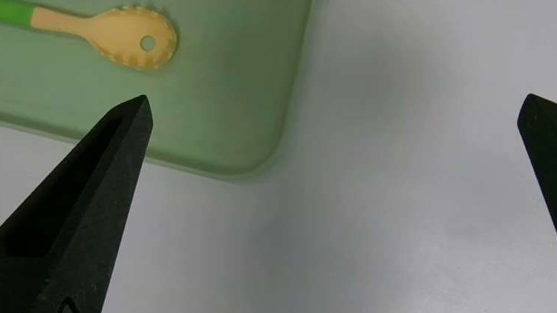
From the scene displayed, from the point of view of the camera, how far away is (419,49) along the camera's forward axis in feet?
0.887

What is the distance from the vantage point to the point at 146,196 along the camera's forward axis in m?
0.305

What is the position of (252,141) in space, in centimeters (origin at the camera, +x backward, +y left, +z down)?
(-28.9, 1.5, -0.9)

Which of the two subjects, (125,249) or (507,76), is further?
(125,249)

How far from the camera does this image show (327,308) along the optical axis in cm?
28.2

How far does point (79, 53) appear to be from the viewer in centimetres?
31.2

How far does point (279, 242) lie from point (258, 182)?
0.125 feet

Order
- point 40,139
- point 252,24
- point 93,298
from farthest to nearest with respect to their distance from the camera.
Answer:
1. point 40,139
2. point 252,24
3. point 93,298

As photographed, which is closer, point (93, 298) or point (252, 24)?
point (93, 298)

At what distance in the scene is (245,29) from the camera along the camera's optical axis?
289mm

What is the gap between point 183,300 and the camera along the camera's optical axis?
0.300 meters

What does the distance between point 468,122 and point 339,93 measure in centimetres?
7.4

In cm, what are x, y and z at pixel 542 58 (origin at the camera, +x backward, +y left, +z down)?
(-25.7, -14.5, -5.4)

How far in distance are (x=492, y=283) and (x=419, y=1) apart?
163mm

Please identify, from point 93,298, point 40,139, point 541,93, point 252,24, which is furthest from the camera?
point 40,139

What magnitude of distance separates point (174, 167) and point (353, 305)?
5.26 inches

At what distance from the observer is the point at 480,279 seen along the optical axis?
0.867 feet

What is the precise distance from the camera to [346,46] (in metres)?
0.279

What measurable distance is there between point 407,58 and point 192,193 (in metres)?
0.151

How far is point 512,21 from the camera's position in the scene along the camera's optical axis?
10.22 inches

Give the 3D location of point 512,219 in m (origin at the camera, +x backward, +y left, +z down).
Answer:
(-0.260, -0.128, 0.035)

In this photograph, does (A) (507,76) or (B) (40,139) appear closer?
(A) (507,76)

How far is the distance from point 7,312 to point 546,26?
28.0 cm
